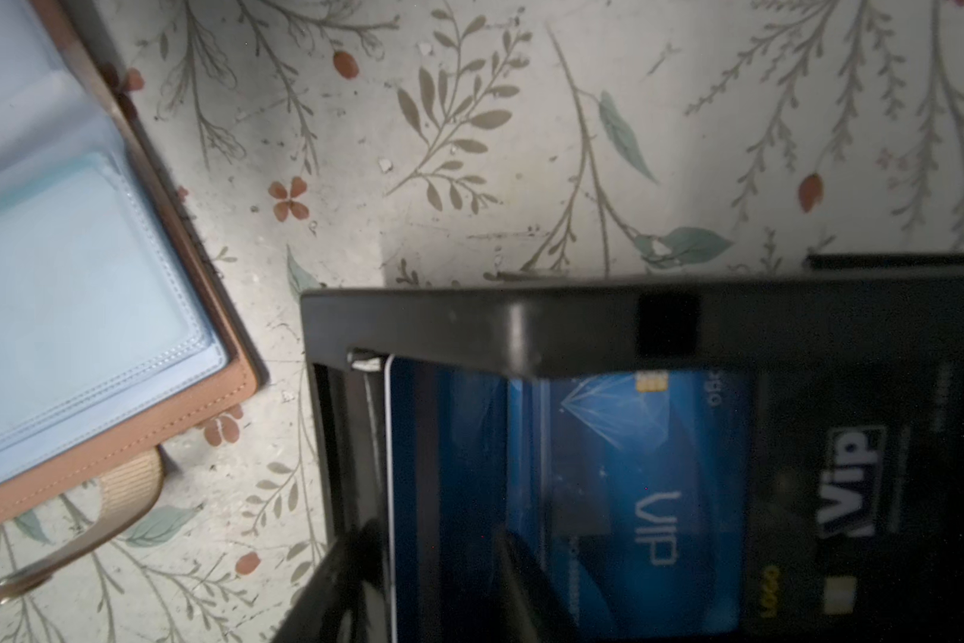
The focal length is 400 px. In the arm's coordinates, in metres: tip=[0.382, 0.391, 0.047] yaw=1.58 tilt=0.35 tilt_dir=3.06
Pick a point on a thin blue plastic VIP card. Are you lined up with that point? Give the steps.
Thin blue plastic VIP card: pixel (629, 447)
Spot straight below the gripper: (434, 483)
Error right in the picture ≈ 0.052 m
Error up in the picture ≈ 0.020 m
Picture right, in the arm's axes = (cos(yaw), sin(yaw)) = (cos(1.58), sin(1.58)) = (-0.009, 1.000)
Picture up, in the arm's axes = (-sin(yaw), cos(yaw)) = (-1.000, -0.009)
Move = error right × picture right + error up × picture up = 0.052 × (-0.009, 1.000) + 0.020 × (-1.000, -0.009) = (-0.020, 0.052) m
New position = tip + move = (0.382, 0.391) + (-0.020, 0.052) = (0.362, 0.443) m
Length of the move = √((-0.020)² + 0.052²) = 0.056 m
Lined up (within 0.02 m)? 0.056 ≥ 0.02, so no
